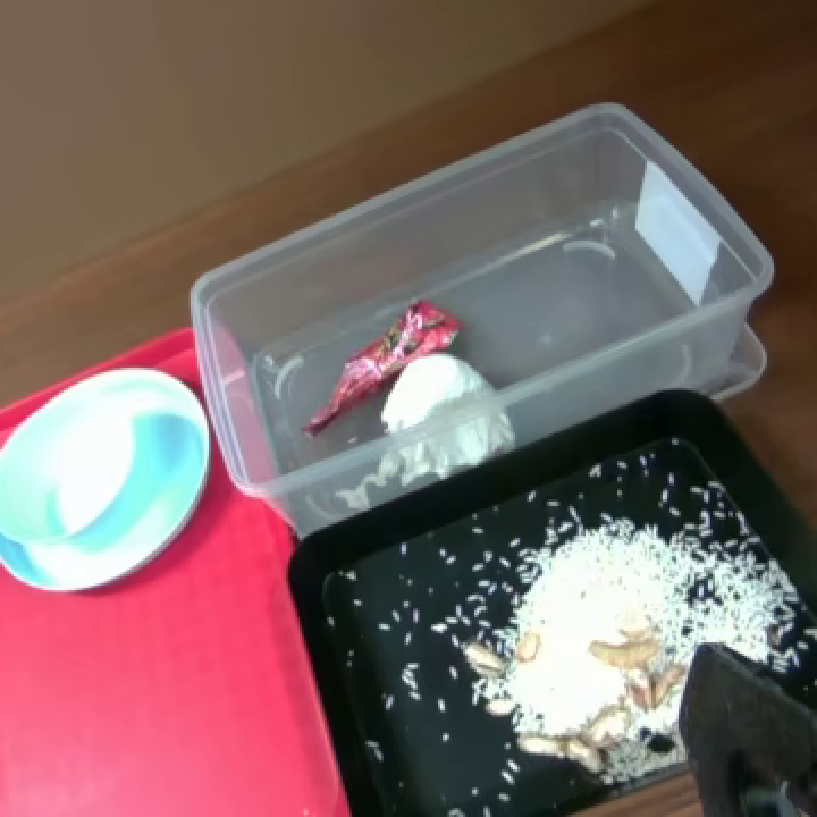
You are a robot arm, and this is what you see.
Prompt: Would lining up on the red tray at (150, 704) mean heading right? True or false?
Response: false

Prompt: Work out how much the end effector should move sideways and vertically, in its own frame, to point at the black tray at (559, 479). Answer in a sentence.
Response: The in-plane displacement from the gripper axis to the black tray at (559, 479) amounts to 14.1 cm to the right and 16.1 cm down.

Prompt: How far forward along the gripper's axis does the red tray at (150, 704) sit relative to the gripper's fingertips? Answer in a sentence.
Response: The forward distance from the fingertips along the gripper's pointing direction to the red tray at (150, 704) is 26.7 cm.

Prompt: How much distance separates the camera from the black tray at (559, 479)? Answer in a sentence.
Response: From the lens, the black tray at (559, 479) is about 45.8 cm away.

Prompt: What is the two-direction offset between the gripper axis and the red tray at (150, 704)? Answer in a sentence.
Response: To line the gripper up with the red tray at (150, 704) in its own frame, it should move 11.3 cm to the left and 28.8 cm down.

